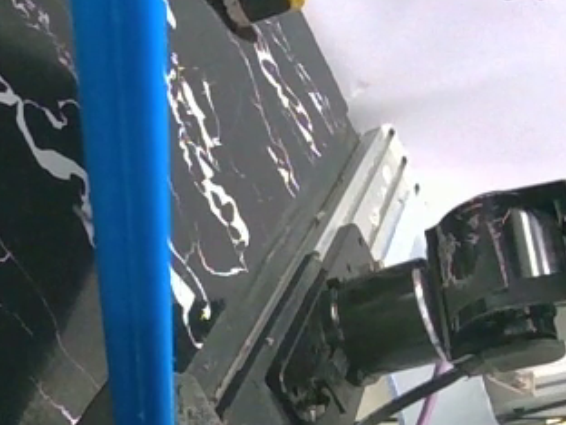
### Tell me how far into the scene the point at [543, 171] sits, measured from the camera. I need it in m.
The camera is separated from the point at [543, 171] by 0.727 meters.

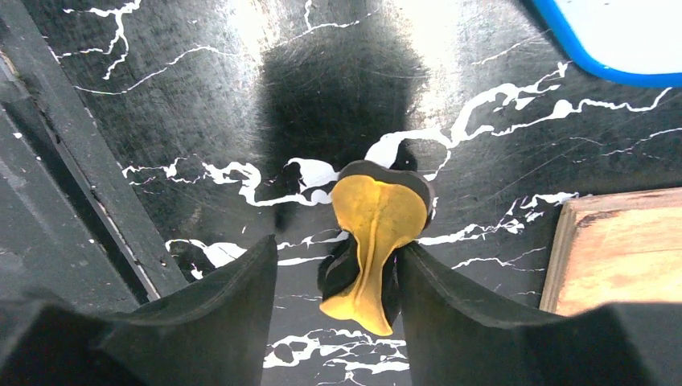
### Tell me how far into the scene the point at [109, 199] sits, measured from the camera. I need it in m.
The camera is separated from the point at [109, 199] by 0.155 meters.

